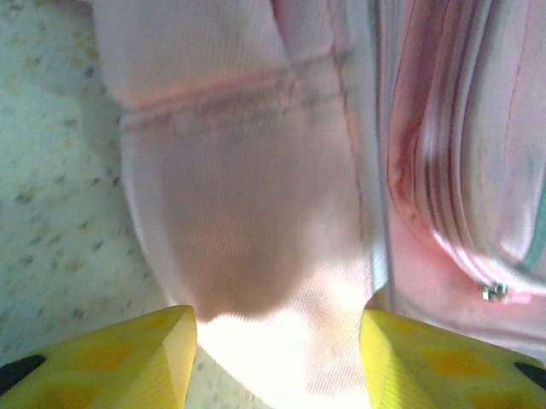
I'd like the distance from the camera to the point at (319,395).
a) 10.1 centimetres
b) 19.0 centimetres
a) 10.1 centimetres
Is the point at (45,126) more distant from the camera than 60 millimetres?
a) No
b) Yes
b) Yes
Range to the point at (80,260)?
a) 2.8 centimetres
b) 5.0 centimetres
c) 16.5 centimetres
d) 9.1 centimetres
d) 9.1 centimetres
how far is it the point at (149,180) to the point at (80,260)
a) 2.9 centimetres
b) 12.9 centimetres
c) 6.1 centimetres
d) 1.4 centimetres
a) 2.9 centimetres
